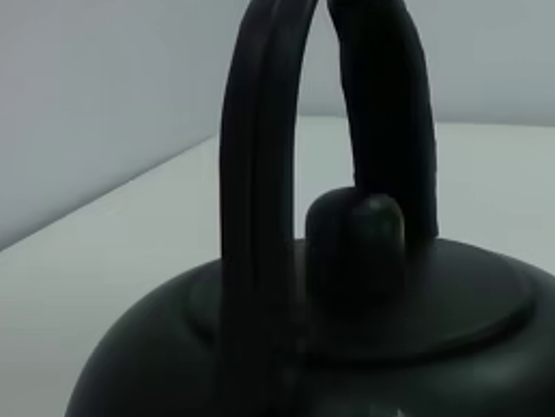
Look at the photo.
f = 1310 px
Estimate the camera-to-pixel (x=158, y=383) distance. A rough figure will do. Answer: approx. 26 centimetres
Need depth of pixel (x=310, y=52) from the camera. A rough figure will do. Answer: approx. 83 centimetres
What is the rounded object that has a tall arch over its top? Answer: A kettle.
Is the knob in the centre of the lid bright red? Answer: No, it is black.
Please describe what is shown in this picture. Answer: The picture shows a close view of the upper part of a black kettle with an arched handle and a knobbed lid, standing on a pale surface in front of plain, light walls.
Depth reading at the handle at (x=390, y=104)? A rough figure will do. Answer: approx. 31 centimetres
